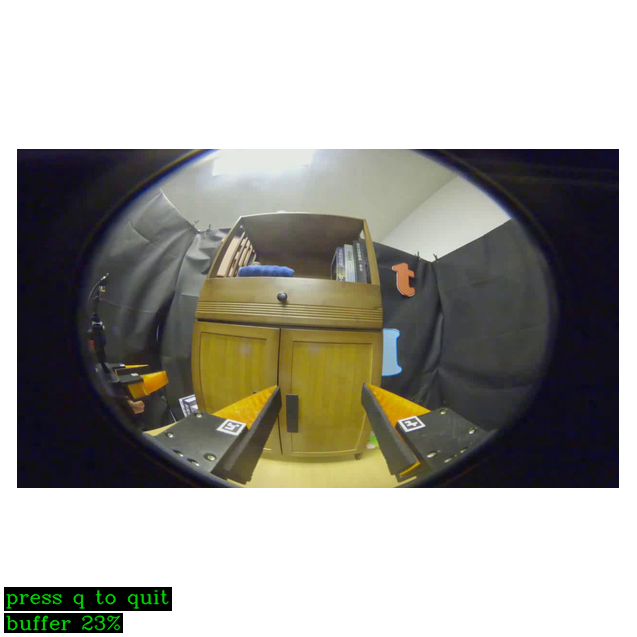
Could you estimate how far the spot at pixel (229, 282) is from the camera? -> Around 39.3 centimetres
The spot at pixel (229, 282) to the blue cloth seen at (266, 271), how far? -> Around 12.0 centimetres
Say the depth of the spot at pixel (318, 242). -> Around 75.1 centimetres
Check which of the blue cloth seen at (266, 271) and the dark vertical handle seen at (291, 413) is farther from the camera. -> The blue cloth
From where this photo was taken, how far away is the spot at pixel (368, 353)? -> Around 38.4 centimetres
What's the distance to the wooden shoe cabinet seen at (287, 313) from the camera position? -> Around 38.7 centimetres
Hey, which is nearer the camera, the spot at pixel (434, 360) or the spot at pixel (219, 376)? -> The spot at pixel (219, 376)
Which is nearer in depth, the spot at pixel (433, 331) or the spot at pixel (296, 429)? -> The spot at pixel (296, 429)
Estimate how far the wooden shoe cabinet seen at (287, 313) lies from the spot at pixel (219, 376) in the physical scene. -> Around 27.4 centimetres
